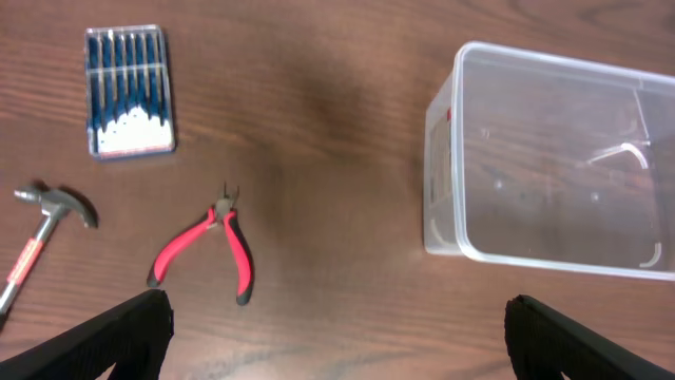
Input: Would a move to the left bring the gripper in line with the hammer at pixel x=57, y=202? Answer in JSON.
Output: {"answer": true}
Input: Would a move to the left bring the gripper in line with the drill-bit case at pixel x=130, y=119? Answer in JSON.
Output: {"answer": true}
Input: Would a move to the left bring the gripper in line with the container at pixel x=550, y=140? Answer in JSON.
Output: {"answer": false}
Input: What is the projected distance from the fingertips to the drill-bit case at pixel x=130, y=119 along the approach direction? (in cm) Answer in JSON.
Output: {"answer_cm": 24.8}
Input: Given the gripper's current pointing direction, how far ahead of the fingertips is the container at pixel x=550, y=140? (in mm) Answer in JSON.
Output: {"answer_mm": 306}
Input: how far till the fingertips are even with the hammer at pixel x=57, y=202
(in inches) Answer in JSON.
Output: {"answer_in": 7.2}
